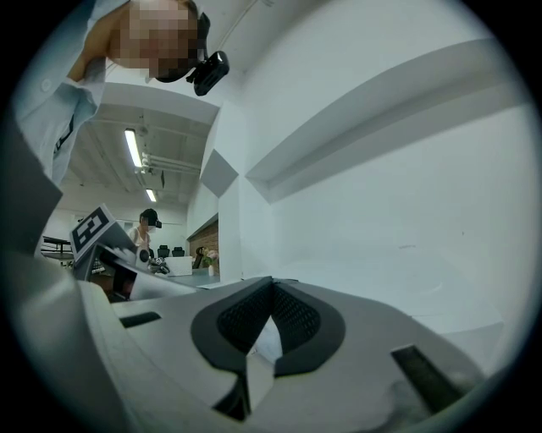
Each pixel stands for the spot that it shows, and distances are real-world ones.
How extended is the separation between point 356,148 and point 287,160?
0.301 m

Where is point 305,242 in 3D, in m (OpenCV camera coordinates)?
(0.142, 0.120, 0.524)

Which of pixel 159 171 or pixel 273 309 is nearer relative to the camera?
pixel 273 309

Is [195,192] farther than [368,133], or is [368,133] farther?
[195,192]

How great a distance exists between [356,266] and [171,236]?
5.467m

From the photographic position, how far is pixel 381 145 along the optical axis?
12.01 inches

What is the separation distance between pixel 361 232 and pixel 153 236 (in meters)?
5.703

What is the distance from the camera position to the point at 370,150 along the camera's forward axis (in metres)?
0.335

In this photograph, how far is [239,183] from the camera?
645 millimetres

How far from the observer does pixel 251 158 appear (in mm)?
625

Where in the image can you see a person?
[149, 227]

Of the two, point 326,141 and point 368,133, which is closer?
point 368,133

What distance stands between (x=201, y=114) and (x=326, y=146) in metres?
1.000

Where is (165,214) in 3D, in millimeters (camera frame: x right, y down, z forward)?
(-4021, 18, 4034)

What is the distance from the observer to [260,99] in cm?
63.5

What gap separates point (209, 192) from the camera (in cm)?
150.9

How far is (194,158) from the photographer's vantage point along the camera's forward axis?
2.557 metres

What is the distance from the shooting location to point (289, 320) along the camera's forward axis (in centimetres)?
7.6
